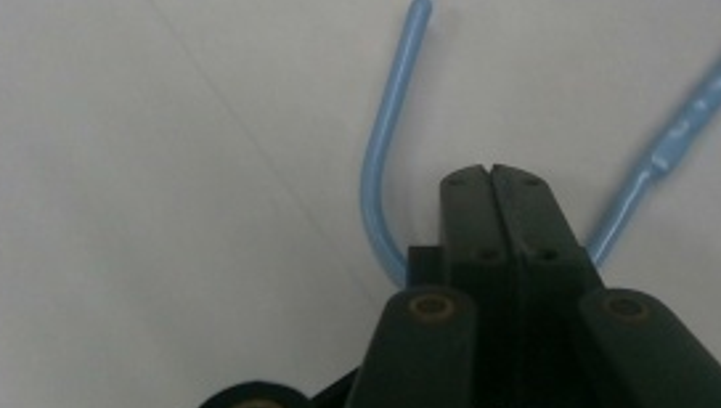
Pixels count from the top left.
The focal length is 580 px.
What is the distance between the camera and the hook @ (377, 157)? 11.7 cm
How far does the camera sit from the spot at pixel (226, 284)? 12.3 cm
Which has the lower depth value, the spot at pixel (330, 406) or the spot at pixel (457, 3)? the spot at pixel (330, 406)
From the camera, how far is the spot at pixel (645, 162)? 10.2 cm
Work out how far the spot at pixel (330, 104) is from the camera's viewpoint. 12.2 cm
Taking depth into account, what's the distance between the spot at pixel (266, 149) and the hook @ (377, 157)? 2.4 cm
